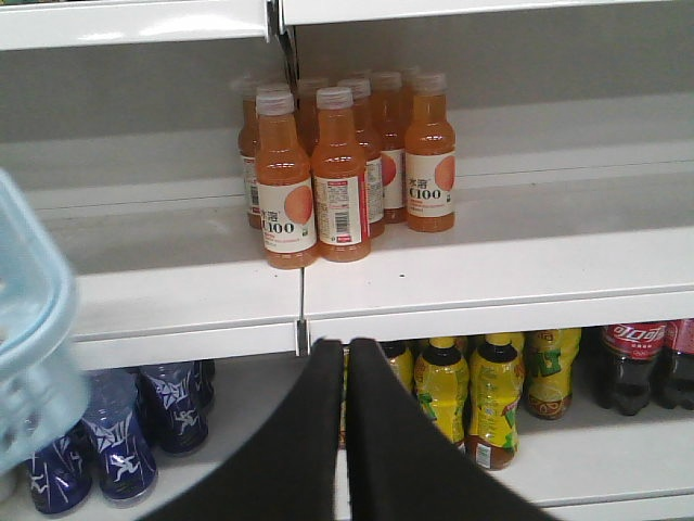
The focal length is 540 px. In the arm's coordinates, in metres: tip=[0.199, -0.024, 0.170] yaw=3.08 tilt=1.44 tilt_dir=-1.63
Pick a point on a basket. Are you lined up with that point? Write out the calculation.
Basket: pixel (45, 395)
Where the gripper would land if it went straight down: below the picture
Error right in the picture ≈ -0.175 m
Error up in the picture ≈ 0.138 m
Picture right, in the arm's axes = (cos(yaw), sin(yaw)) = (cos(3.08), sin(3.08)) = (-0.998, 0.062)
Picture up, in the arm's axes = (-sin(yaw), cos(yaw)) = (-0.062, -0.998)
Move = error right · picture right + error up · picture up = -0.175 · (-0.998, 0.062) + 0.138 · (-0.062, -0.998) = (0.166, -0.149) m
Goal = tip + move = (0.199, -0.024) + (0.166, -0.149) = (0.365, -0.173) m
Distance to move = √(0.166² + (-0.149)²) = 0.223 m
Lined up (within 0.02 m)? 0.223 ≥ 0.02, so no
